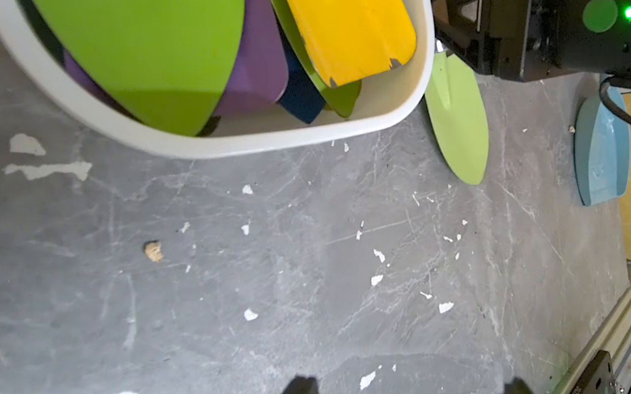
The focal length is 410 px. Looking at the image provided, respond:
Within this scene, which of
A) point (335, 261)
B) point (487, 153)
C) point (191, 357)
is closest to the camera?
point (191, 357)

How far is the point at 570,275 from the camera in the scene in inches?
15.97

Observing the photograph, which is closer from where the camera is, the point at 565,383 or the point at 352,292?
the point at 352,292

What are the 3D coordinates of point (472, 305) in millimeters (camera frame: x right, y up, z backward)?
(123, -79, -306)

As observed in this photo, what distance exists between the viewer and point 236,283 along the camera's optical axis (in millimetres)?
207

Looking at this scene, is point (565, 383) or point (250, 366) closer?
point (250, 366)

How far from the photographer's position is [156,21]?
158mm

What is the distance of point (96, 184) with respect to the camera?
0.584 feet

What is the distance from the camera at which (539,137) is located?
0.381 m

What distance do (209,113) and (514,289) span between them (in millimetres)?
298

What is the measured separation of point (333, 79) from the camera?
177 mm

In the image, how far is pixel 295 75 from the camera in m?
0.185

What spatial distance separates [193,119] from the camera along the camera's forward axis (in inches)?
6.35

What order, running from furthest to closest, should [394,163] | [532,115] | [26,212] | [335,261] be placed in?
1. [532,115]
2. [394,163]
3. [335,261]
4. [26,212]

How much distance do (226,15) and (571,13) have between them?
16.1cm

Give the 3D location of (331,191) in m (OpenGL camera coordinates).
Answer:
(0.011, 0.004, -0.238)

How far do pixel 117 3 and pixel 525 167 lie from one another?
1.112 feet

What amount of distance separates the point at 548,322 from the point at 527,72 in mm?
281

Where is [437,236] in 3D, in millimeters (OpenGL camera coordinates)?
(89, -27, -286)

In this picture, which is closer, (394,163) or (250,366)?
(250,366)

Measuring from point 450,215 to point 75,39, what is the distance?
23.9 cm

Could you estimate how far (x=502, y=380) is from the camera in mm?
326

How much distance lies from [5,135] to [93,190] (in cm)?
3.1
